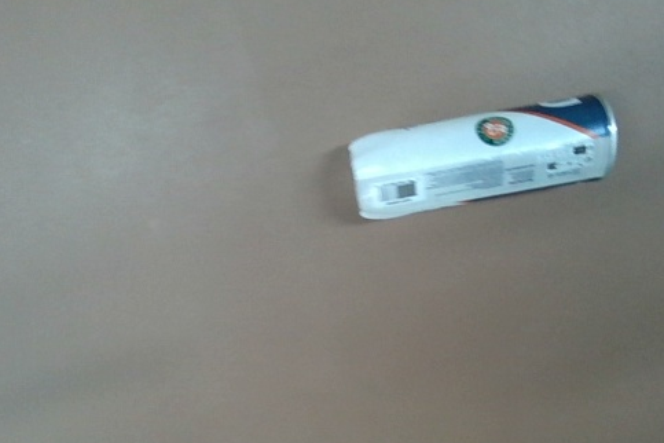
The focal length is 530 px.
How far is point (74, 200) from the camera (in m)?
0.516
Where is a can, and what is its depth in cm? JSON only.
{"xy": [549, 143], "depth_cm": 42.6}
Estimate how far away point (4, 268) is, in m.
0.537
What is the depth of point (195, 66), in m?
0.479
